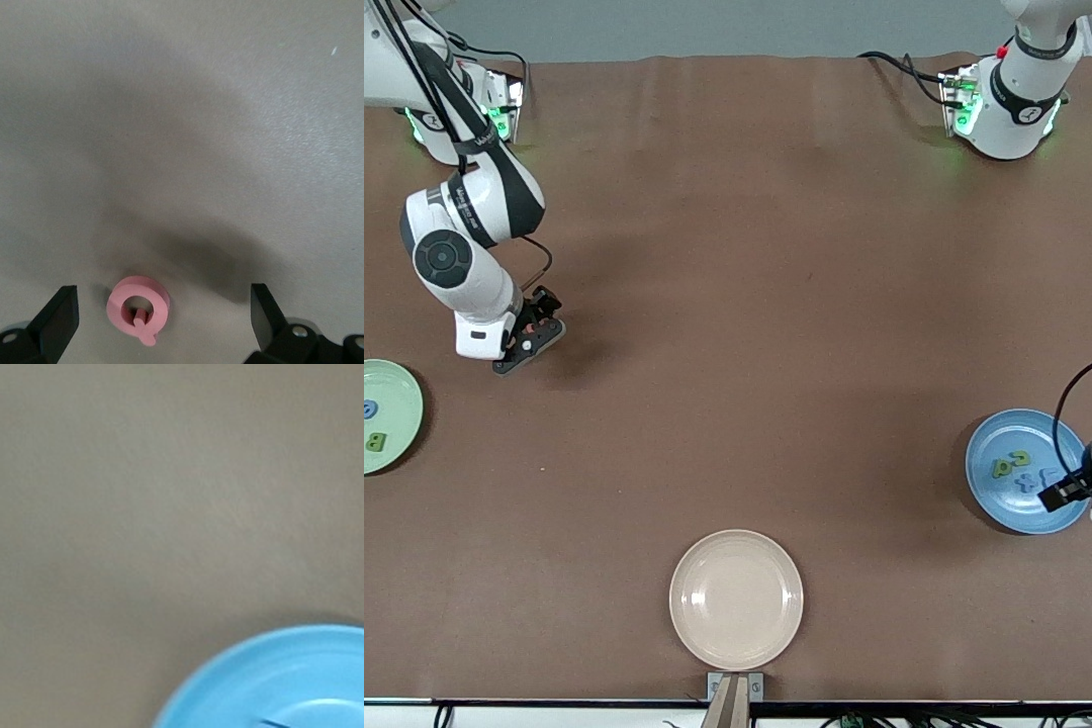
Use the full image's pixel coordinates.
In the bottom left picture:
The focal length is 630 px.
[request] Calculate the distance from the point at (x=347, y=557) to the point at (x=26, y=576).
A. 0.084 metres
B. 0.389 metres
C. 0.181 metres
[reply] C
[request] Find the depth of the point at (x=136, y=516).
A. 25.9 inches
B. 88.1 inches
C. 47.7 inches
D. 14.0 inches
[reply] D
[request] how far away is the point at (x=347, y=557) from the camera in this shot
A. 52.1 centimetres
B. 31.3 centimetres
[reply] B
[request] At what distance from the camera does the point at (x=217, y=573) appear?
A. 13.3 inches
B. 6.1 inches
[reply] A
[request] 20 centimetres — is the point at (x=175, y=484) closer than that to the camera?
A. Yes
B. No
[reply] B
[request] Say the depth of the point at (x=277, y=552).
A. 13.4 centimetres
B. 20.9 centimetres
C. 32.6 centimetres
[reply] C
